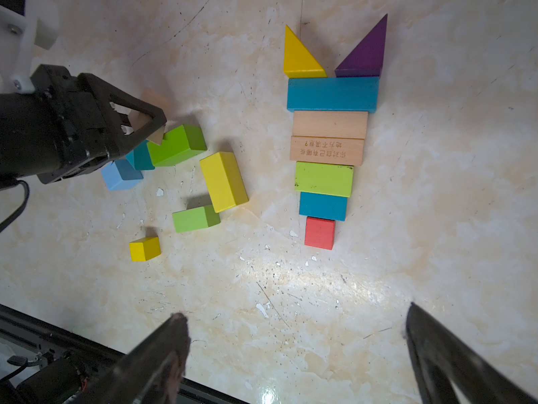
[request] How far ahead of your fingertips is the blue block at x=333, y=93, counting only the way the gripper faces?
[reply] 17.8 cm
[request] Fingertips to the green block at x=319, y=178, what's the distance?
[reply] 15.8 cm
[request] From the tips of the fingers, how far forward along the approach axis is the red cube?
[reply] 13.9 cm
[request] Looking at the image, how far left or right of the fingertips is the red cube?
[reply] 2.2 cm to the right
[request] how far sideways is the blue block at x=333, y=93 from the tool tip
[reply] 3.3 cm to the right
